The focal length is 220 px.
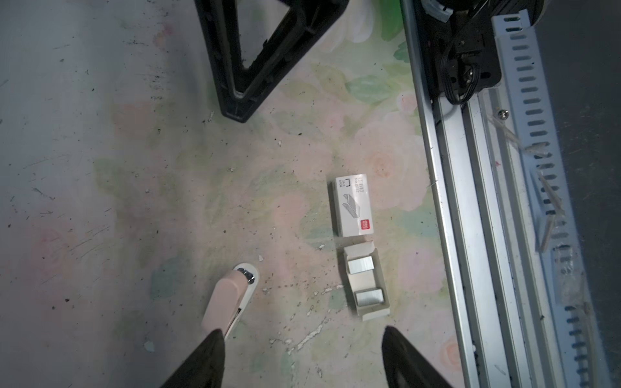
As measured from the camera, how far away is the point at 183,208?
0.227 metres

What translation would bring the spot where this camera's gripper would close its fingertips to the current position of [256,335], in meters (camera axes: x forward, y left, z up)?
(0.123, 0.045, -0.064)

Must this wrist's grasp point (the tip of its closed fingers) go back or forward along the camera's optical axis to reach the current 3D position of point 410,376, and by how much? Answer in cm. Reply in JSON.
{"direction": "back", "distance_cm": 2.6}

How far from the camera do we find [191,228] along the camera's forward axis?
22.6 centimetres

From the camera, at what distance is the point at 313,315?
0.218 m

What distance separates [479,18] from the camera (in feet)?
0.711

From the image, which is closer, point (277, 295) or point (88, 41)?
point (277, 295)

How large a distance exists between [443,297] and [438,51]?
23.4 cm

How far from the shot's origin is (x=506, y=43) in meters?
0.232

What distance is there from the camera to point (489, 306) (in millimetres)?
217

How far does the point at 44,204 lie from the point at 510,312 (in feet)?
1.613

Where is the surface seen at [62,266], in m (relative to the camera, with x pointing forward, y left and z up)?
(0.225, 0.248, -0.052)

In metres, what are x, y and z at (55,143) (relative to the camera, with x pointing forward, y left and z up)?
(0.234, 0.265, 0.070)

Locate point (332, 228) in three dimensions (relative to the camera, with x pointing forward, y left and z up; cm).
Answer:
(22.4, -3.2, -1.7)

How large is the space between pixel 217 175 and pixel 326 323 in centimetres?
18.0

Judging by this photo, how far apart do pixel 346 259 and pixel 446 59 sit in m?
0.208

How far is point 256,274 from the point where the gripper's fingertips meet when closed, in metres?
0.133

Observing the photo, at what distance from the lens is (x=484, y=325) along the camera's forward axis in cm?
21.6

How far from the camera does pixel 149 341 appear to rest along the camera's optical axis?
8.60 inches

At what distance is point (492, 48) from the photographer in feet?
0.731

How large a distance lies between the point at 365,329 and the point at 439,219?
0.421 feet

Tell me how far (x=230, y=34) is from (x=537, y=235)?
310mm

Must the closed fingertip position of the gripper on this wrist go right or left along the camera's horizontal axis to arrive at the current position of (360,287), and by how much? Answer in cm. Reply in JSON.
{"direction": "right", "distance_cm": 5.9}
